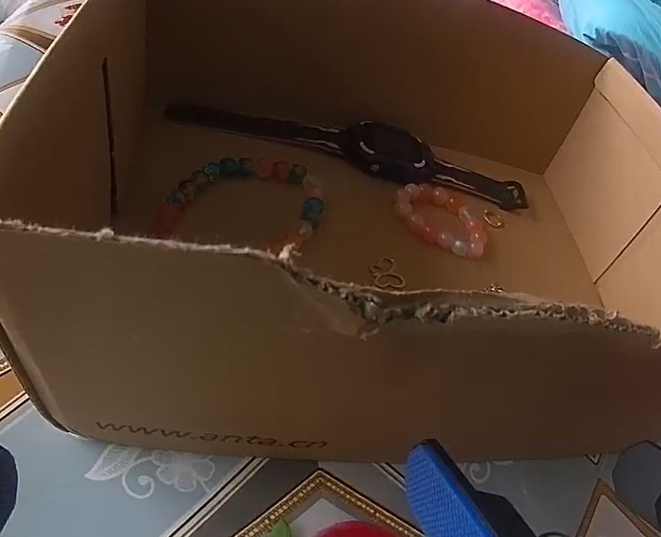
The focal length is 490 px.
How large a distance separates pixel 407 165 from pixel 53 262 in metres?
0.237

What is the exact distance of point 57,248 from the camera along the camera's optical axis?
7.3 cm

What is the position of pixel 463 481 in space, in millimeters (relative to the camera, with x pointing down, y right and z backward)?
(43, 30, -95)

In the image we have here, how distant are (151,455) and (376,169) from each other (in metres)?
0.198

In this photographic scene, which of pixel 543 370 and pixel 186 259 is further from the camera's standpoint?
pixel 543 370

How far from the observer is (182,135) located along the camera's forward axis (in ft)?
0.878

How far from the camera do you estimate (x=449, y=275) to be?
0.841 feet

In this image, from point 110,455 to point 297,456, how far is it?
6.9 centimetres

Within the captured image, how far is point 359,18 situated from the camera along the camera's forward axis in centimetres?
25.8

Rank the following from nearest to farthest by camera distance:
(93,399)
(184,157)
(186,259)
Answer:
(186,259)
(93,399)
(184,157)

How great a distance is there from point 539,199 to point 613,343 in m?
0.252

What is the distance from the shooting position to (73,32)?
0.119 m

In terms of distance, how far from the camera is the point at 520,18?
260 mm

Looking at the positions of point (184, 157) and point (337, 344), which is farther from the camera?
point (184, 157)

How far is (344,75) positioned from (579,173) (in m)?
0.179

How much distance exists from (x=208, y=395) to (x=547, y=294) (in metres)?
0.224

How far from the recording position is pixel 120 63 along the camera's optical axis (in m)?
0.187

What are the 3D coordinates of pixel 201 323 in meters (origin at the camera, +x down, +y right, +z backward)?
(0.011, -0.025, -0.092)

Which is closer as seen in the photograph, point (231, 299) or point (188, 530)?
point (231, 299)

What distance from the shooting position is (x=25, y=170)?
99 millimetres

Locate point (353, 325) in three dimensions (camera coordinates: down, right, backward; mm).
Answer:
(11, 4, -92)

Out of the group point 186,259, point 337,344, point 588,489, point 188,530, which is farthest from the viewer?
point 588,489

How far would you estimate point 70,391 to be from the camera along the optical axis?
11.9cm
